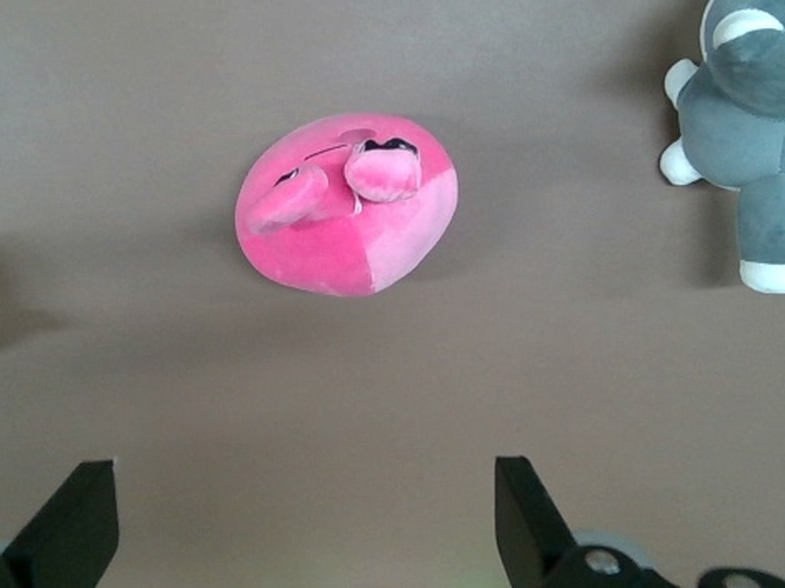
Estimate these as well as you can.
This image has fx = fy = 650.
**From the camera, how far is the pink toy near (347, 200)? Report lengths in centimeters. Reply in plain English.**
I'd say 45.8 cm.

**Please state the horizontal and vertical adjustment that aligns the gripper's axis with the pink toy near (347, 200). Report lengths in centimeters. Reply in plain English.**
The in-plane displacement from the gripper axis to the pink toy near (347, 200) amounts to 1.2 cm right and 5.0 cm up.

